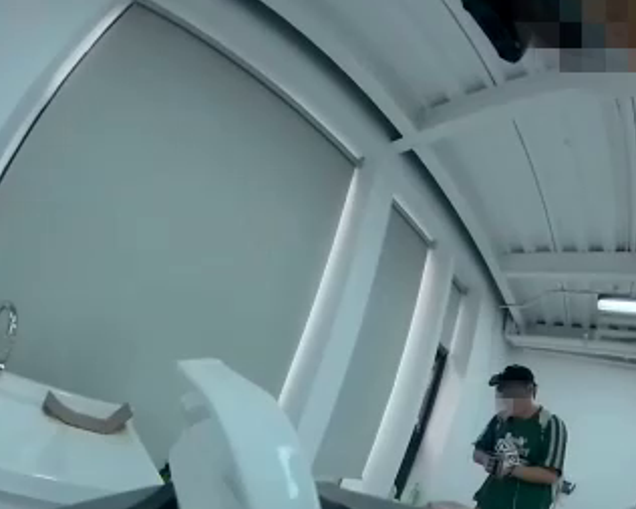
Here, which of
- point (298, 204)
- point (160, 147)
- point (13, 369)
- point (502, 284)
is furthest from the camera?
point (502, 284)

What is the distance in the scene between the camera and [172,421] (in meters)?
1.057

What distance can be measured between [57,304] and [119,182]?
1.784 feet

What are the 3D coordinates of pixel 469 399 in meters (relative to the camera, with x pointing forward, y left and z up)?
(2.868, -1.632, -1.369)

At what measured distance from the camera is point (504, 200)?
2.523 meters

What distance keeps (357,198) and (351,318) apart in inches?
29.99

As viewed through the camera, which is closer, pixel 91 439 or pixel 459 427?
pixel 91 439

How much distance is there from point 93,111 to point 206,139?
19.89 inches

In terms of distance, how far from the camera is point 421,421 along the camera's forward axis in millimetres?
2615

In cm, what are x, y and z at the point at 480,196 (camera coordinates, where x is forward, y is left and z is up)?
(258.2, -133.4, 51.7)

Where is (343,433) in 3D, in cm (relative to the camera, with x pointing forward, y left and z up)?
(179.6, -21.7, -115.1)

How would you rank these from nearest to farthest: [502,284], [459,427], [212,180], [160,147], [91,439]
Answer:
[91,439] → [160,147] → [212,180] → [459,427] → [502,284]

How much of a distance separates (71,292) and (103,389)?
1.322 ft

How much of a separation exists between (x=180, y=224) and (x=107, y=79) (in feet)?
2.349

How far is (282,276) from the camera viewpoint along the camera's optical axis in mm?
1583

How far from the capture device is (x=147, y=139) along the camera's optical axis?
3.846ft

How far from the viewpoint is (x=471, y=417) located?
9.618 ft

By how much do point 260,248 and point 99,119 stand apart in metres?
0.918

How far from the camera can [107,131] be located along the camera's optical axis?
1054 millimetres

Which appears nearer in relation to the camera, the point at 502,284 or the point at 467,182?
the point at 467,182

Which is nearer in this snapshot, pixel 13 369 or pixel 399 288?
pixel 13 369

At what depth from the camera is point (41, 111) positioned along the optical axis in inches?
34.16

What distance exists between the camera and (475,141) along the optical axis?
2158 millimetres
